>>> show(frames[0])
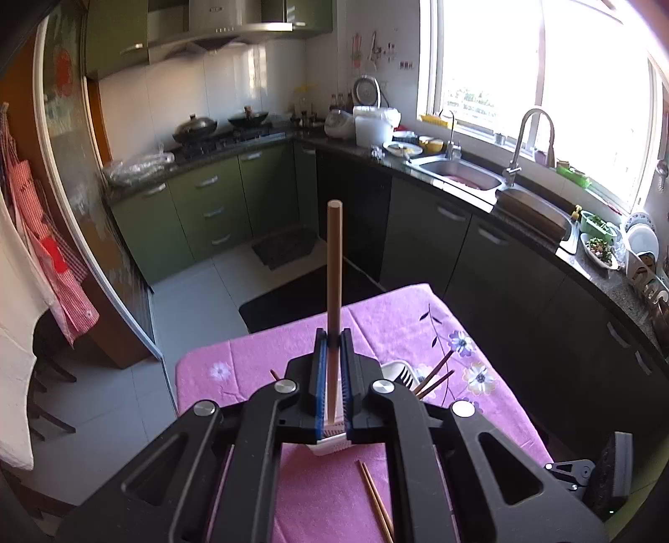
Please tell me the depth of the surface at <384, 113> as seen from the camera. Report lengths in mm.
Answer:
1098
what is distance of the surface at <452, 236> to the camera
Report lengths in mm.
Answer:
909
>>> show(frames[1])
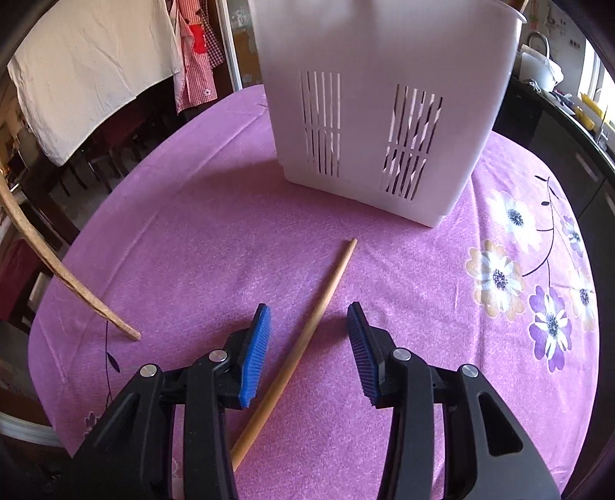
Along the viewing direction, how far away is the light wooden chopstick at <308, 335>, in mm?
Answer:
121
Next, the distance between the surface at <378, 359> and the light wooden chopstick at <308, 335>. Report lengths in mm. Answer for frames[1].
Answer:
53
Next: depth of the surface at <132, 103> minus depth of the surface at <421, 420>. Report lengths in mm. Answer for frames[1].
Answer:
990
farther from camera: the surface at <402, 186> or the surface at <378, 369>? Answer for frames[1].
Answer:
surface at <402, 186>
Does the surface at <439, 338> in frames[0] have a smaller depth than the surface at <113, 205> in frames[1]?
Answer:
Nope
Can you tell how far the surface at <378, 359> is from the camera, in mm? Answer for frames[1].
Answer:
74
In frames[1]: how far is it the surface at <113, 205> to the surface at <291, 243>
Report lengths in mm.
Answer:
225
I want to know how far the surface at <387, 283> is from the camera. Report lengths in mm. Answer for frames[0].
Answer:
1424
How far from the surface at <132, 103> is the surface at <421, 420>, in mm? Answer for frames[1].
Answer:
1892
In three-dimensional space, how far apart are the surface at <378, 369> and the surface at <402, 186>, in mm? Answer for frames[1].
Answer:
113
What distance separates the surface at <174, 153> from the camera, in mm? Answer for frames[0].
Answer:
1437
